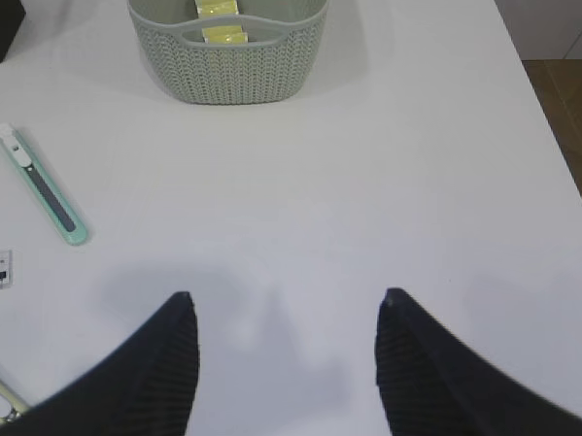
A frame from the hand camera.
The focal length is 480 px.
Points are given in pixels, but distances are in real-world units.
How far are point (57, 261) and point (258, 154) from each other?
=> It comes to 6.6 inches.
Going by depth from the camera, is point (468, 359) the nearer one relative to point (258, 154)? Answer yes or no.
=> yes
Find the distance between point (257, 285) and the camera.
=> About 13.1 inches from the camera.
I'm wondering how far point (257, 285) is from point (468, 359).
=> I get 10.0 inches.
Of point (235, 147) and point (75, 258), which has the smaller depth?
=> Point (75, 258).
Which one is farther, camera-wise: point (57, 261) or point (569, 36)?
=> I'd go with point (569, 36).
what is distance between point (75, 258) and point (235, 147)
=> Estimated: 5.8 inches.
